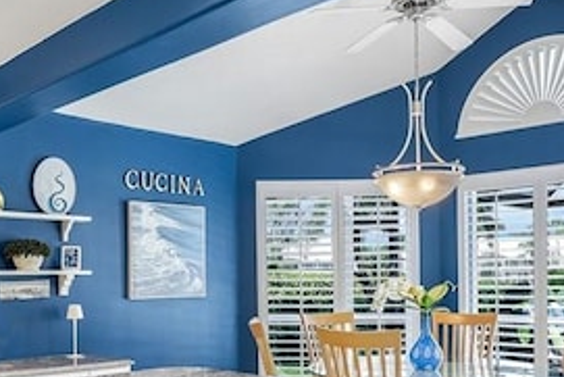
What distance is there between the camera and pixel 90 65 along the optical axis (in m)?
3.07

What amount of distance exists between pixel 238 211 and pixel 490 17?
2.63m

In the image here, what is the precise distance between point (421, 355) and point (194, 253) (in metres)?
2.37

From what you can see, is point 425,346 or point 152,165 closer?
point 425,346

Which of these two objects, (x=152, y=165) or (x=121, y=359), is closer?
(x=121, y=359)

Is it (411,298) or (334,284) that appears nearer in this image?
(411,298)

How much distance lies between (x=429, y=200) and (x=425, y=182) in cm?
19

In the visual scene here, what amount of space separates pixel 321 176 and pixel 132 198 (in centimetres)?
178

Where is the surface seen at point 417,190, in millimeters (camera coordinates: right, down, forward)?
(756, 29, 3698)

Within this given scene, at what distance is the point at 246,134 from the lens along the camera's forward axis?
19.4 ft

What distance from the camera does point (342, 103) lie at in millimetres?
5981

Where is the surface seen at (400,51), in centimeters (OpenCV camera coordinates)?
(94, -107, 543)

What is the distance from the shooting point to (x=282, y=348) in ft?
18.5

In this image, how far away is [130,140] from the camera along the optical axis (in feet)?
17.1

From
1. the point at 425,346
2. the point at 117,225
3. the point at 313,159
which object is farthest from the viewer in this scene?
the point at 313,159

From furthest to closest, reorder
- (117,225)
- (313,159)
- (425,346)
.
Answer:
(313,159), (117,225), (425,346)

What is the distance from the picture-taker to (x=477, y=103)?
5.74 metres

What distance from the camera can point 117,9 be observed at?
116 inches

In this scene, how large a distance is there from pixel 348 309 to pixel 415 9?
280 cm

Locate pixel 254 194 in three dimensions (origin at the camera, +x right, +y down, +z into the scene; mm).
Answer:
(-258, 79, 5945)

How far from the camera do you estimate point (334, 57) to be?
5.12 m

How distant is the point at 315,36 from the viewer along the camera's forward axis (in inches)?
187

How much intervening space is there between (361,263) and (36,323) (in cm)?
286
